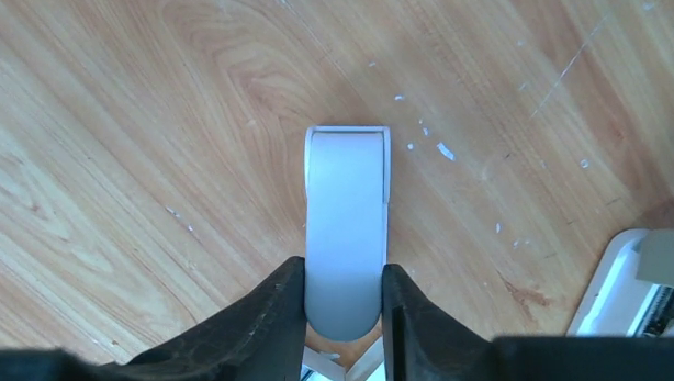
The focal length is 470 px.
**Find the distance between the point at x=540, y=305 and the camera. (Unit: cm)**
19.3 centimetres or so.

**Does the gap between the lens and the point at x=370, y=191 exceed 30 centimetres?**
no

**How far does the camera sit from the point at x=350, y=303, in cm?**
Looks like 13.2 centimetres.

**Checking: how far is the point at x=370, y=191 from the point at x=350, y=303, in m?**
~0.032 metres

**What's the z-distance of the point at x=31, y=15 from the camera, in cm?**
Looks like 15.8 centimetres.

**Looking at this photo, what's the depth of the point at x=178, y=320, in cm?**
That's 19.3 centimetres.

